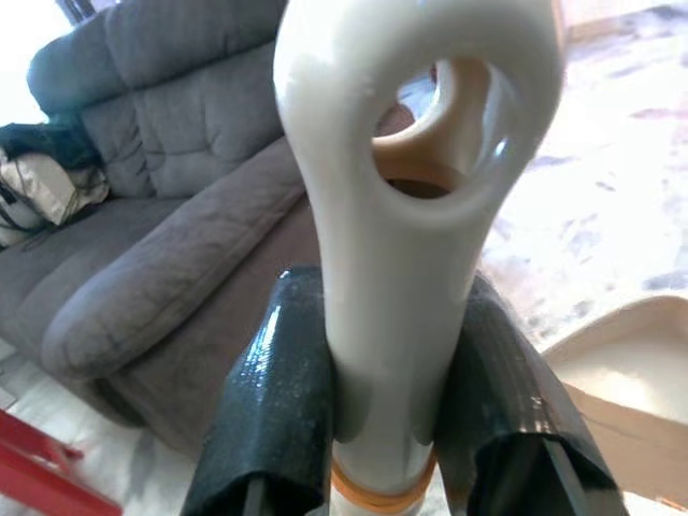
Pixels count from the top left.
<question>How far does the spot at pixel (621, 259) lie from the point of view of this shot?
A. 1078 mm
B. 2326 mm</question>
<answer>A. 1078 mm</answer>
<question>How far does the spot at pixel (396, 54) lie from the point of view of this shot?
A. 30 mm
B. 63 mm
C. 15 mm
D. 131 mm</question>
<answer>B. 63 mm</answer>
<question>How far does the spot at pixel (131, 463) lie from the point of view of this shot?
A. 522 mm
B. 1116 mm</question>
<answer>B. 1116 mm</answer>
